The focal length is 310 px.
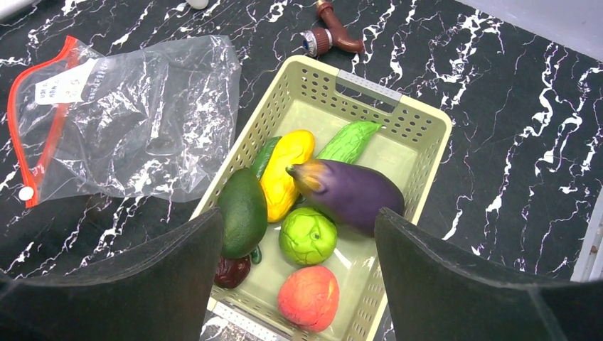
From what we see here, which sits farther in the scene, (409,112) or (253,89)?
(253,89)

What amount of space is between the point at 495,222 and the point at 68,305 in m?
0.449

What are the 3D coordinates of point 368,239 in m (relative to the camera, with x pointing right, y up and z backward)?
(0.082, -0.082, -0.381)

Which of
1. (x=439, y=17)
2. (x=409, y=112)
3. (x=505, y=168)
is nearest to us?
(x=409, y=112)

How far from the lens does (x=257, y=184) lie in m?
0.340

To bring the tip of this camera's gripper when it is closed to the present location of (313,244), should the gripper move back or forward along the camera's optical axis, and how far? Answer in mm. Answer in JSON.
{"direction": "forward", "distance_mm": 173}

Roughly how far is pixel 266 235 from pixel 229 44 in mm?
257

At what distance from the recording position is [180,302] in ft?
0.316

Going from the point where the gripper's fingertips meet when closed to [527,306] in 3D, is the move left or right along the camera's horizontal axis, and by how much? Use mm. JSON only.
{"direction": "right", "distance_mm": 38}

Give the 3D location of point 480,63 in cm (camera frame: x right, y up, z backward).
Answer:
(27.5, 17.0, -47.1)

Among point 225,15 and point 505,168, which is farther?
point 225,15

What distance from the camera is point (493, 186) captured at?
1.339 feet

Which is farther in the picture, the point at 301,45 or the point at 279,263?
the point at 301,45

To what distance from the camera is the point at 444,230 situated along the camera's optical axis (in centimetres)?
39.0

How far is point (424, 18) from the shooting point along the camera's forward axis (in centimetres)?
50.0

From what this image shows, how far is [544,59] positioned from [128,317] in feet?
2.020

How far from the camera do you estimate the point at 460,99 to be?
0.451 meters

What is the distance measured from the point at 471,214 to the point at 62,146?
506mm

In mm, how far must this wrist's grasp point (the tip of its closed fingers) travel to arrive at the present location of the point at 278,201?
209

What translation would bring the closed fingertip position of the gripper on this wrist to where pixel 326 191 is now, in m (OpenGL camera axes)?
(0.026, 0.002, -0.152)

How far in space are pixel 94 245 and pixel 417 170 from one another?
0.418 metres

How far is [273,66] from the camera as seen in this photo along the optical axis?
1.551 feet

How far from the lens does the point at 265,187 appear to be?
0.360 m

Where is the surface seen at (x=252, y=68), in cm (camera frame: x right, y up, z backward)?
(-7.5, 16.1, -47.1)

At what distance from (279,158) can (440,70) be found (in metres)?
0.295

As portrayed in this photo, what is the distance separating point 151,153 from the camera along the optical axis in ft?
1.225

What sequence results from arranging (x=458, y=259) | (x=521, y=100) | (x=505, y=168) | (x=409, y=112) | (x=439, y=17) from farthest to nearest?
1. (x=439, y=17)
2. (x=521, y=100)
3. (x=505, y=168)
4. (x=409, y=112)
5. (x=458, y=259)
